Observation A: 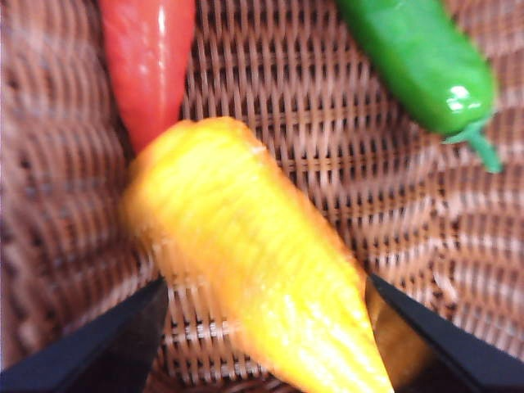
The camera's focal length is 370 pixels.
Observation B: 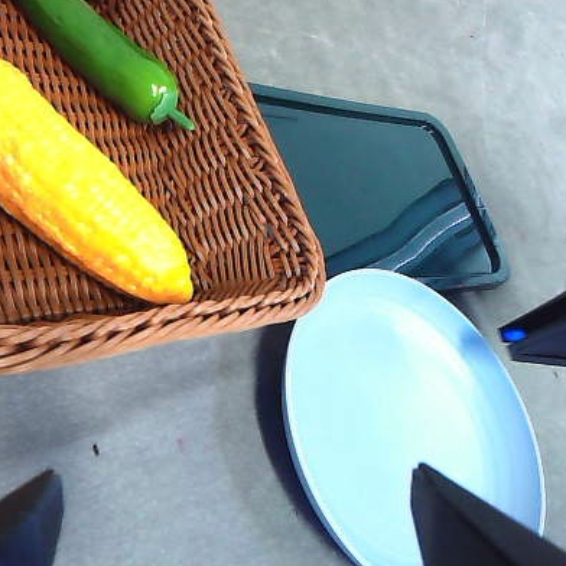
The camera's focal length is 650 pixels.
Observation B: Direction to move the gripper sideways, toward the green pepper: left.
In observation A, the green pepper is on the right.
